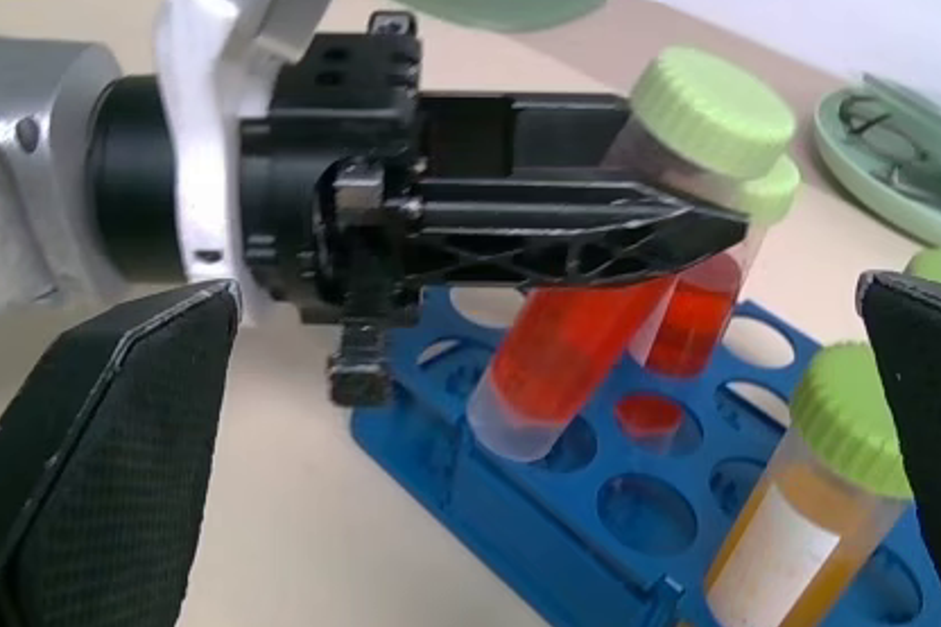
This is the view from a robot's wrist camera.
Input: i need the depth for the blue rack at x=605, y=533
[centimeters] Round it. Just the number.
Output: 23
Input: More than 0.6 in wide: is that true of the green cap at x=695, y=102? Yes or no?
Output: Yes
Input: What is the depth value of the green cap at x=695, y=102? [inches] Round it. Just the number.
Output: 7
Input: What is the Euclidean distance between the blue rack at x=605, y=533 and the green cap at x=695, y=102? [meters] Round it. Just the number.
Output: 0.11
